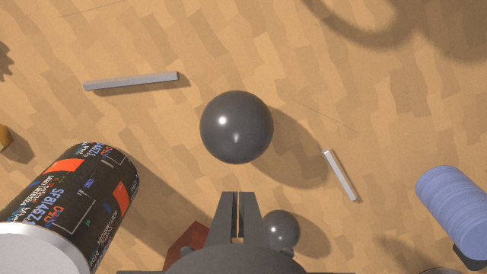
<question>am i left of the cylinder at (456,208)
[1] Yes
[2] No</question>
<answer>1</answer>
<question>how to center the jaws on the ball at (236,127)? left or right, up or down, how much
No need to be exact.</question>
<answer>2 millimetres left; 15 millimetres up</answer>
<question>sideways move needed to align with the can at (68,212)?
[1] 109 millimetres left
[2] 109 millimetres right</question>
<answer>1</answer>
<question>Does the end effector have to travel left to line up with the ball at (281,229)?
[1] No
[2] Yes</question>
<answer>1</answer>
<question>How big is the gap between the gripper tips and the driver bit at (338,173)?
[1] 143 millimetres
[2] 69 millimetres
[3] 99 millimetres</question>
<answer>1</answer>
